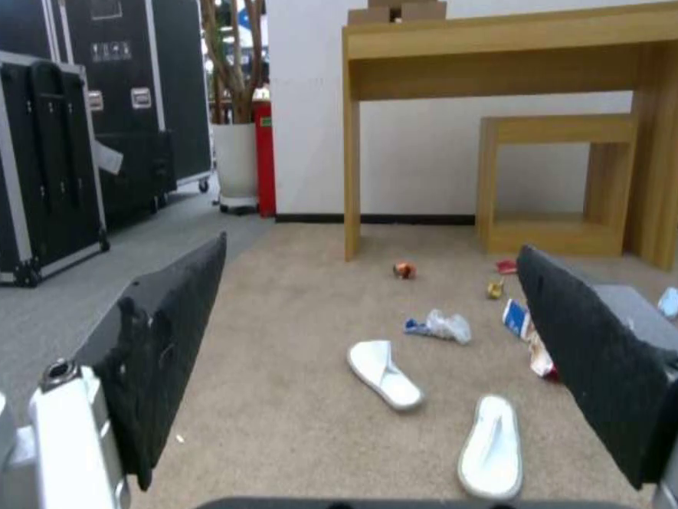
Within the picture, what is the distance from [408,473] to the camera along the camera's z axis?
2.298 ft

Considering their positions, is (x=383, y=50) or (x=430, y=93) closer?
(x=383, y=50)

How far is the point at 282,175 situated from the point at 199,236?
0.567 meters

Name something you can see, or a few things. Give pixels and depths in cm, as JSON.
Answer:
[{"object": "slippers", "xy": [384, 372], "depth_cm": 93.1}]

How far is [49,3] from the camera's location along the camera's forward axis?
272.8cm

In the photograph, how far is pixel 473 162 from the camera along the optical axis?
2.138 meters

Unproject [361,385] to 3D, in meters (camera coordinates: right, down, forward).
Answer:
(0.056, 0.247, 0.935)

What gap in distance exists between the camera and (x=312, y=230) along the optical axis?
86.68 inches

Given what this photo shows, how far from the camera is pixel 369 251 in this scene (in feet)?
5.997

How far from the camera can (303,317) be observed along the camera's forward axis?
126.0cm

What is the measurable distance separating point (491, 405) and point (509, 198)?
154.8 centimetres

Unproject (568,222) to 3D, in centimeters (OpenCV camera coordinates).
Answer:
(111.8, -11.7, 179.9)

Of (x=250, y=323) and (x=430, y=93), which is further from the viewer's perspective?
(x=430, y=93)

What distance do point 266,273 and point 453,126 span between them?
1.254m

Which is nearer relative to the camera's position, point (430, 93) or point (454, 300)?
point (454, 300)

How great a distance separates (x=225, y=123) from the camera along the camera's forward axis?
2988mm

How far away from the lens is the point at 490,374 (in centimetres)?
95.0

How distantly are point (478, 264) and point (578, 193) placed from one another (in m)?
0.879
